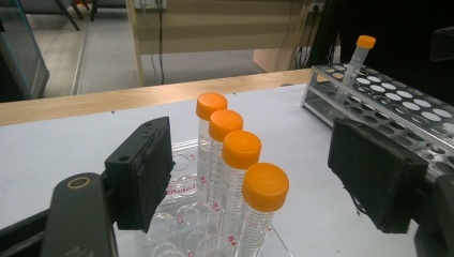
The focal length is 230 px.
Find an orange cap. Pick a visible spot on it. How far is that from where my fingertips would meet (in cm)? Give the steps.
Where the fingertips would meet: pixel (247, 132), depth ~ 11.2 cm
Orange cap: pixel (266, 182), depth ~ 10.3 cm
Ahead = object depth - fingertip depth = 10.3 - 11.2 = -0.9 cm
Right of the fingertips ~ 0.8 cm
Down from the fingertips ~ 2.2 cm
Total distance = sqrt(ahead**2 + right**2 + down**2) = sqrt((-0.9)**2 + 0.8**2 + 2.2**2) = 2.5 cm
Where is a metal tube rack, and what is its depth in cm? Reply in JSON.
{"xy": [410, 116], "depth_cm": 25.9}
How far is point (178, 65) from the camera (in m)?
2.165
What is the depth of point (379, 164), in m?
0.076
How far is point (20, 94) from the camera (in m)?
1.130
